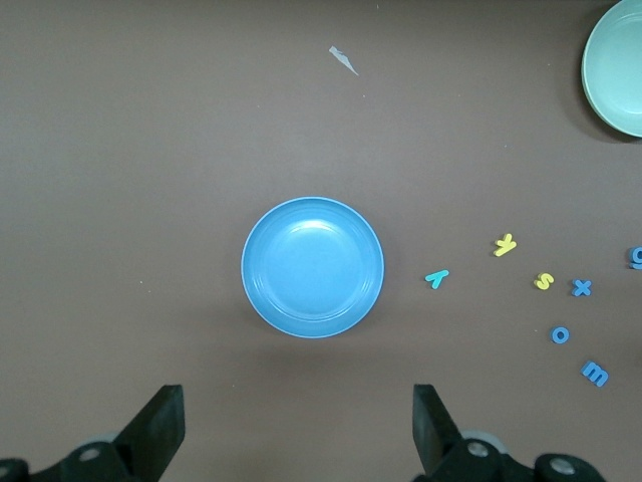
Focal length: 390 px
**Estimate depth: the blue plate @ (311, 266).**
~55.8 centimetres

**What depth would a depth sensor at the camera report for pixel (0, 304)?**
~55.8 centimetres

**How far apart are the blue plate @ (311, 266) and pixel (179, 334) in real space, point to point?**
~21.8 centimetres

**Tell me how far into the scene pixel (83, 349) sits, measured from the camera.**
~56.5 centimetres

